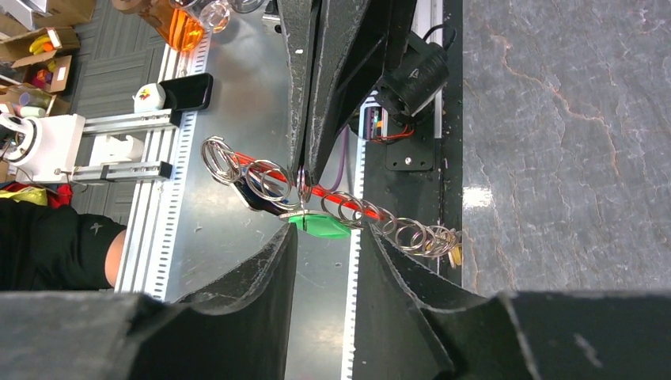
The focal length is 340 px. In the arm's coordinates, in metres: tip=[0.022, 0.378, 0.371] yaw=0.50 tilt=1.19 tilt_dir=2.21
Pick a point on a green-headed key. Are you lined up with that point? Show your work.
Green-headed key: pixel (320, 226)
Going straight down, the gripper lands at: (414, 269)
Gap right in the picture: about -0.011 m
Gap up in the picture: about 0.006 m
Picture right, in the arm's axes = (cos(yaw), sin(yaw)) = (cos(0.50), sin(0.50)) = (0.878, 0.479)
Picture up, in the arm's axes = (-sin(yaw), cos(yaw)) = (-0.479, 0.878)
Move = gap right * picture right + gap up * picture up = -0.011 * (0.878, 0.479) + 0.006 * (-0.479, 0.878) = (-0.013, 0.000) m
New position = tip + move = (0.022, 0.378) + (-0.013, 0.000) = (0.009, 0.378) m
Length of the move = sqrt((-0.013)^2 + 0.000^2) = 0.013 m
Lined up (within 0.02 m)? 0.013 < 0.02, so yes
